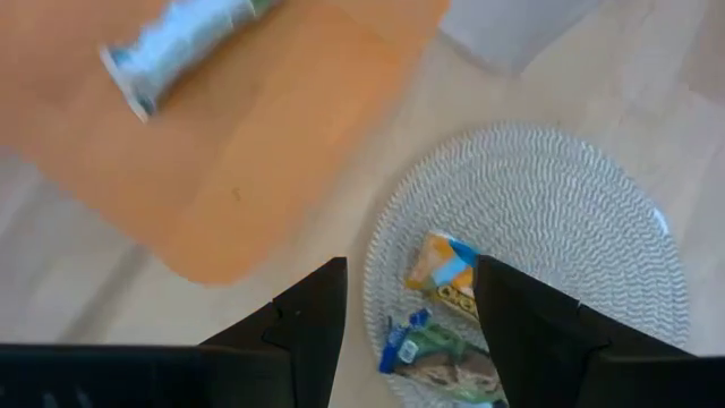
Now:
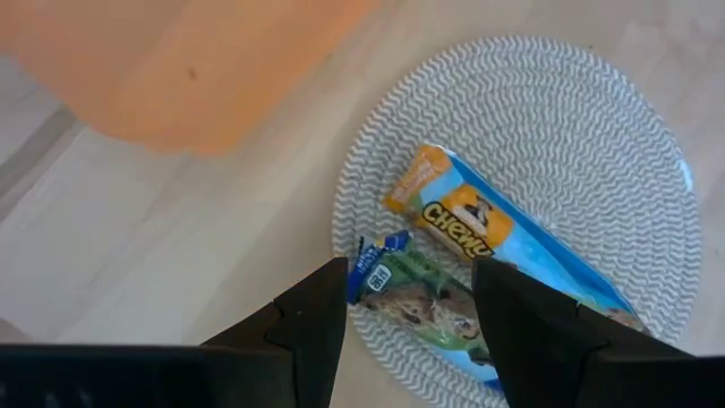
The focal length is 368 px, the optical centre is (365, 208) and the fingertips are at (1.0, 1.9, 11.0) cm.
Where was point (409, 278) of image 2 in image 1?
[432, 348]
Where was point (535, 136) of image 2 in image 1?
[522, 208]
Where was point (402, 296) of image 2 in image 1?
[429, 364]
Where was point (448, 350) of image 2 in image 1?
[474, 404]
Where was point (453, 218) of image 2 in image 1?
[462, 295]
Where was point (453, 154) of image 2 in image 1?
[455, 239]
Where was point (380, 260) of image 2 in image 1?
[407, 336]
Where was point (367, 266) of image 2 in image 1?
[397, 342]
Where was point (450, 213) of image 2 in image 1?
[459, 291]
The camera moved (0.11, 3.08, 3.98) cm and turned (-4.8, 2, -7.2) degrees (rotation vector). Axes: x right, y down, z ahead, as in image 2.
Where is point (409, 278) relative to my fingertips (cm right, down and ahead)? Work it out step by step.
Match in image 1: (432, 348)
Lens distortion: small
Corrected for the turn = (432, 348) rotated by (4.8, -2, 7.2) degrees = (402, 319)
Shift in y = 319 - 278 = 41 px
Pixels from centre = 319 - 208 = 111 px
Depth = (focal length * move down - pixels from centre * move ahead) / shift = (368 * 3.08 - 111 * 3.98) / 41 = (1133.44 - 441.78) / 41 = 691.66 / 41 = 16.9 cm
Right of the camera = (x - centre x) * depth / focal length = (409 - 365) * 16.9 / 368 = 2.0 cm
Down from the camera = (y - centre y) * depth / focal length = (278 - 208) * 16.9 / 368 = 3.2 cm
Offset = (right, down, depth) - fingertips = (2.0, 3.2, 16.9) - (1.0, 1.9, 11.0) = (1.0, 1.3, 5.9) cm
Would closing now pinch that exact spot? no
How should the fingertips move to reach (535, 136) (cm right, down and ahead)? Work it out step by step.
Match in image 1: (522, 208)
Lens distortion: small
Corrected for the turn = (522, 208) rotated by (4.8, -2, 7.2) degrees = (508, 196)
Shift in y = 196 - 136 = 60 px
Pixels from centre = 196 - 208 = -12 px
Depth = (focal length * move down - pixels from centre * move ahead) / shift = (368 * 3.08 - (-12) * 3.98) / 60 = (1133.44 - (-47.76)) / 60 = 1181.2 / 60 = 19.7 cm
Right of the camera = (x - centre x) * depth / focal length = (535 - 365) * 19.7 / 368 = 9.1 cm
Down from the camera = (y - centre y) * depth / focal length = (136 - 208) * 19.7 / 368 = -3.9 cm
Offset = (right, down, depth) - fingertips = (9.1, -3.9, 19.7) - (1.0, 1.9, 11.0) = (8.1, -5.8, 8.7) cm
Would closing now pinch that exact spot? no
